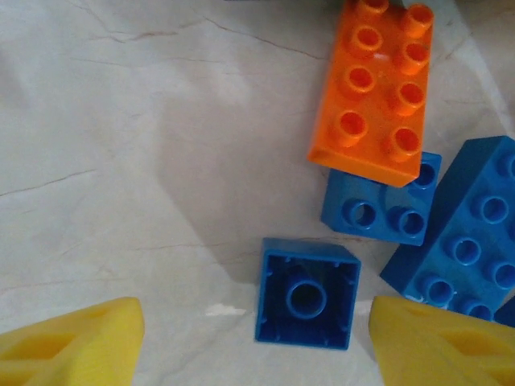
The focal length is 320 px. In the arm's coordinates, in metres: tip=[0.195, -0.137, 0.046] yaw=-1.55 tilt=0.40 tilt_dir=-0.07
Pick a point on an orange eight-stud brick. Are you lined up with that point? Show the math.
Orange eight-stud brick: pixel (372, 88)
Where the gripper would land: (251, 277)
Offset right in the image ≈ 0.035 m
Offset up in the image ≈ 0.066 m
Image right, in the arm's axes = (cos(yaw), sin(yaw)) = (cos(-1.55), sin(-1.55)) = (0.021, -1.000)
Image up, in the arm's axes = (-sin(yaw), cos(yaw)) = (1.000, 0.021)
Move = offset right × image right + offset up × image up = 0.035 × (0.021, -1.000) + 0.066 × (1.000, 0.021) = (0.067, -0.034) m
New position = tip + move = (0.195, -0.137) + (0.067, -0.034) = (0.262, -0.171) m
Distance to move = √(0.067² + (-0.034)²) = 0.075 m
Lined up (within 0.02 m)? 0.075 ≥ 0.02, so no
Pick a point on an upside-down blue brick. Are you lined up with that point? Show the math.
Upside-down blue brick: pixel (306, 292)
Where the gripper would land: (251, 277)
Offset right in the image ≈ 0.020 m
Offset up in the image ≈ 0.000 m
Image right, in the arm's axes = (cos(yaw), sin(yaw)) = (cos(-1.55), sin(-1.55)) = (0.021, -1.000)
Image up, in the arm's axes = (-sin(yaw), cos(yaw)) = (1.000, 0.021)
Move = offset right × image right + offset up × image up = 0.020 × (0.021, -1.000) + 0.000 × (1.000, 0.021) = (0.000, -0.020) m
New position = tip + move = (0.195, -0.137) + (0.000, -0.020) = (0.195, -0.157) m
Distance to move = √(0.000² + (-0.020)²) = 0.02000 m
Lined up (within 0.02 m)? 0.02000 ≥ 0.02, so no
